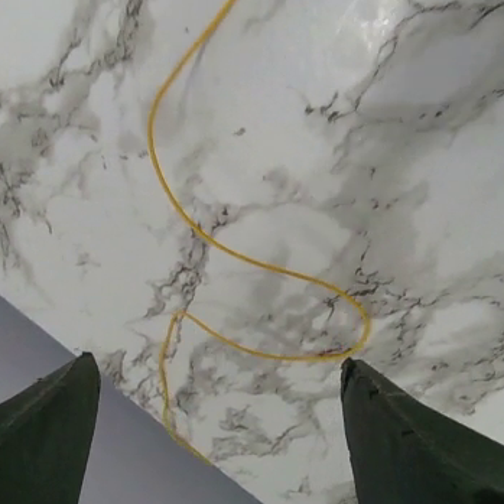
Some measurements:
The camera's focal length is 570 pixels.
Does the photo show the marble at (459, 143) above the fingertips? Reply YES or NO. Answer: YES
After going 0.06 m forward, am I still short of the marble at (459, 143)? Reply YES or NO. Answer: YES
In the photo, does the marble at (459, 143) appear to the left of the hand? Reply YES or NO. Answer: NO
